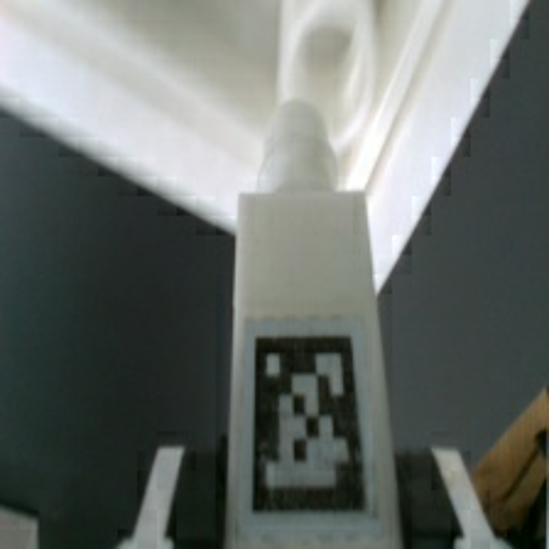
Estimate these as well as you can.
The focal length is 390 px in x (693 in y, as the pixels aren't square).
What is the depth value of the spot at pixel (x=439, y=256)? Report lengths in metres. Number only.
0.213
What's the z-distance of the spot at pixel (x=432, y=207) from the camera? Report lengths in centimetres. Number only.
19.9
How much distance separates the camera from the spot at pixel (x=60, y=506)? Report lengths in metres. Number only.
0.355
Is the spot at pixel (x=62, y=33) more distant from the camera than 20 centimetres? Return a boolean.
false
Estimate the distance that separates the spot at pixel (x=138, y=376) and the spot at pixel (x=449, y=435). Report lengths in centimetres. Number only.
22.6
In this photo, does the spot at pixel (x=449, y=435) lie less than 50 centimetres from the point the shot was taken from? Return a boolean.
true
